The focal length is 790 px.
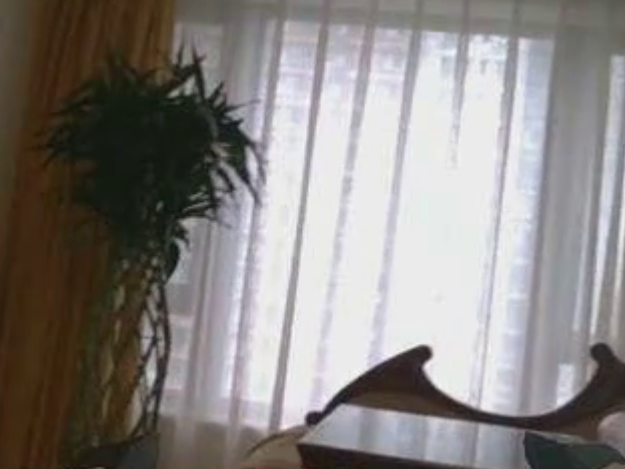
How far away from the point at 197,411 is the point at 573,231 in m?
1.667

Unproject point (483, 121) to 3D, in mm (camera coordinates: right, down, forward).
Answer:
(681, -450, 3178)

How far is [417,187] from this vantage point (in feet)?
10.421

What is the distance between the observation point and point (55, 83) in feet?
10.574

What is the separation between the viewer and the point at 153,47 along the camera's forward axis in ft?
10.536

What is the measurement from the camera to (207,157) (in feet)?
8.439

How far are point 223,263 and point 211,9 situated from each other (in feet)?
3.541

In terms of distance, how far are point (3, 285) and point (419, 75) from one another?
189.0 centimetres

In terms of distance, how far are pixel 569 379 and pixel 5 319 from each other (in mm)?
2248

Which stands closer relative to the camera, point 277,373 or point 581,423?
point 581,423

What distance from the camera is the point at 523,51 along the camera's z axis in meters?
3.193

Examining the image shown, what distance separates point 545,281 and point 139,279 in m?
1.563

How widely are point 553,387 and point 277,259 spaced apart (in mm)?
1194

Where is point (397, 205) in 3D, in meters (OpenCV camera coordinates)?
(0.338, -0.115, 3.173)

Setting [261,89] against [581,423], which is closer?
[581,423]

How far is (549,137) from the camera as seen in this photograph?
314.6 cm

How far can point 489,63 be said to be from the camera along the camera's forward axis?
3200mm

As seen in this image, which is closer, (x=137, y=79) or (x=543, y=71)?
(x=137, y=79)

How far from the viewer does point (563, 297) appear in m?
3.073

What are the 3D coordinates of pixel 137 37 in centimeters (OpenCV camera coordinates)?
(-71.1, -79.8, 321.7)

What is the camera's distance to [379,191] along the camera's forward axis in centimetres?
319.1
